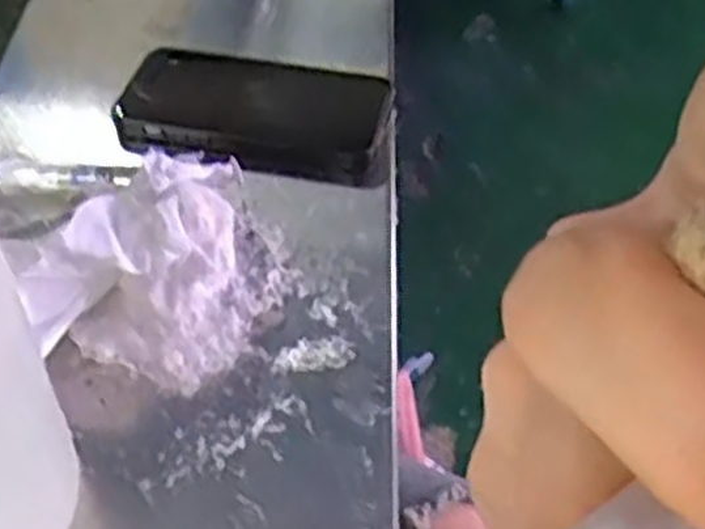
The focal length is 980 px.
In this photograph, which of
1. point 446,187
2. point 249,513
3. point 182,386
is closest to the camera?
point 249,513

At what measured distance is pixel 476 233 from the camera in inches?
59.34

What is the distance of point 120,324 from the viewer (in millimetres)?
430

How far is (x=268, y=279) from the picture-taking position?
45.8 centimetres

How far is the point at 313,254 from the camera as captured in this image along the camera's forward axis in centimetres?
47.7

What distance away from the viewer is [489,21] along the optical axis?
6.182 ft

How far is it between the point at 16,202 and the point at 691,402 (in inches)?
17.75

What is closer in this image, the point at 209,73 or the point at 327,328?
the point at 327,328

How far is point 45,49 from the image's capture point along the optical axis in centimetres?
58.5

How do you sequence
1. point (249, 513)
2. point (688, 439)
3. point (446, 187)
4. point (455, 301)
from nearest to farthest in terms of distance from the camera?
point (688, 439) < point (249, 513) < point (455, 301) < point (446, 187)

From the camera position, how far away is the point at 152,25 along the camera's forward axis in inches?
24.40

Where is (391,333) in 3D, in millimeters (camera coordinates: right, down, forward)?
(18, 31, 443)

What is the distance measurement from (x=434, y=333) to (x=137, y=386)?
3.195ft

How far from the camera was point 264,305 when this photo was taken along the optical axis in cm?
44.8

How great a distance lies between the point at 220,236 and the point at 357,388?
0.298 ft

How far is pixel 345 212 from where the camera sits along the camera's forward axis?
50.0cm

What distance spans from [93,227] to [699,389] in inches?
13.35

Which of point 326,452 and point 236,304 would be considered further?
point 236,304

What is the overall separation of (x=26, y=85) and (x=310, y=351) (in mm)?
269

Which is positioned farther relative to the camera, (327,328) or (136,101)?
(136,101)

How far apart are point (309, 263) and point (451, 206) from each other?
1120 mm

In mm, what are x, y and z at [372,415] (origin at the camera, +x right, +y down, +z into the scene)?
(8, 63, 411)

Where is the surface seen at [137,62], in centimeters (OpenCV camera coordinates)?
(-12.7, -12.0, 58.5)
